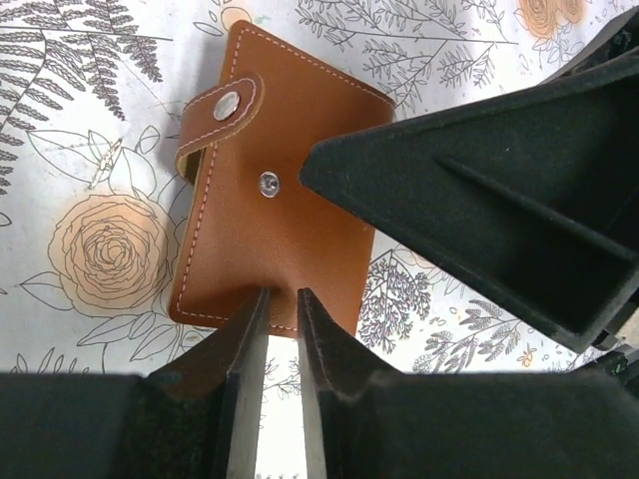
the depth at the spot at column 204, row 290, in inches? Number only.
5.4
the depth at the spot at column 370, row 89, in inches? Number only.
6.8
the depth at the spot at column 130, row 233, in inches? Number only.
5.5
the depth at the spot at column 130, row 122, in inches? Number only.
5.5
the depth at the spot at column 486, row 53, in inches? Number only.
9.7
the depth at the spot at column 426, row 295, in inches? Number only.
8.4
